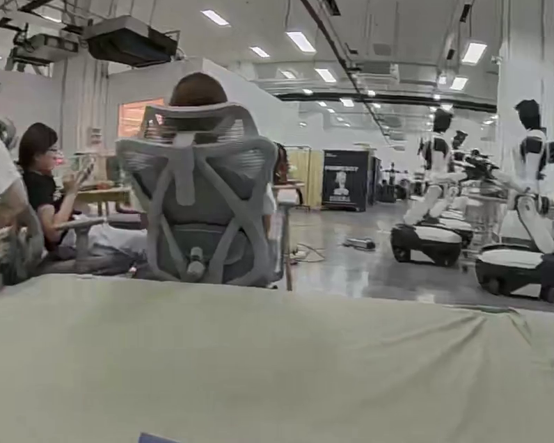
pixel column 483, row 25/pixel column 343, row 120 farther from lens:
Pixel column 343, row 120
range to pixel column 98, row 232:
1.81 m
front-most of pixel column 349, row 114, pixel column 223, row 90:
Pixel column 223, row 90
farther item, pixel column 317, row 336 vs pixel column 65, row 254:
Pixel column 65, row 254
